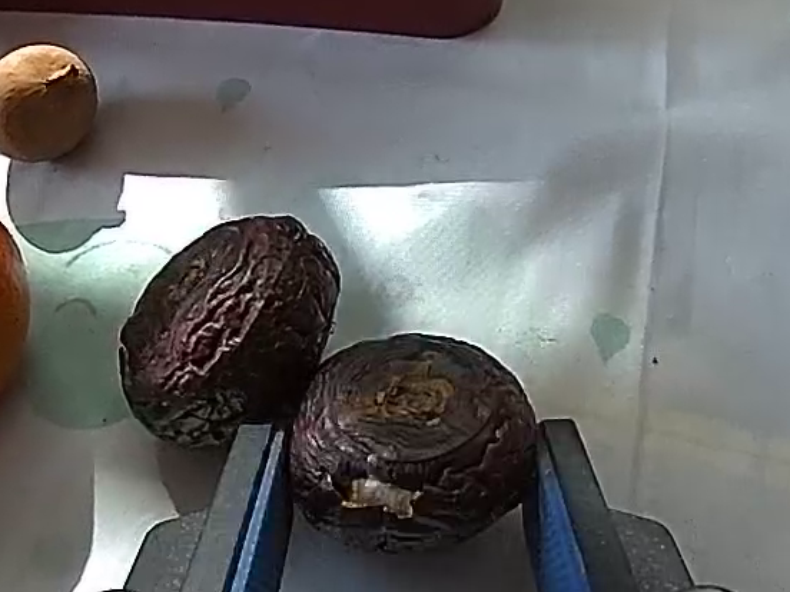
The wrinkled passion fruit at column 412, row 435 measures 3.2 cm across.
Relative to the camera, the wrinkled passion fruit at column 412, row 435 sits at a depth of 10.8 cm.
